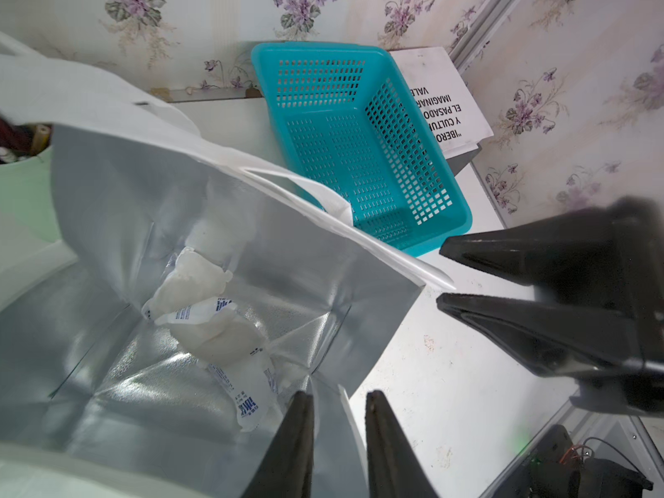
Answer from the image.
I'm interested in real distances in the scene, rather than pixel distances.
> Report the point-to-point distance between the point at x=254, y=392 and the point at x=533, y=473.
The distance from the point at x=254, y=392 to the point at x=533, y=473 is 0.468 meters.
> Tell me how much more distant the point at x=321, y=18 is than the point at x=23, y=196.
The point at x=321, y=18 is farther from the camera than the point at x=23, y=196 by 0.230 meters.
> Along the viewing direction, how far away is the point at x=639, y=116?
Seen from the camera, the point at x=639, y=116 lies at a depth of 0.460 meters.
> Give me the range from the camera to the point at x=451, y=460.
The z-distance from the camera to the point at x=451, y=460 is 0.417 meters.
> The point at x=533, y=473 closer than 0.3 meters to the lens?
No.
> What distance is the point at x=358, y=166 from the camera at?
The camera is separated from the point at x=358, y=166 by 0.527 meters.
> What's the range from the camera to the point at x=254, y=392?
The camera's distance to the point at x=254, y=392 comes out to 0.332 meters.
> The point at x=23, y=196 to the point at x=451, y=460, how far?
Measured point to point, the point at x=23, y=196 and the point at x=451, y=460 are 0.583 meters apart.
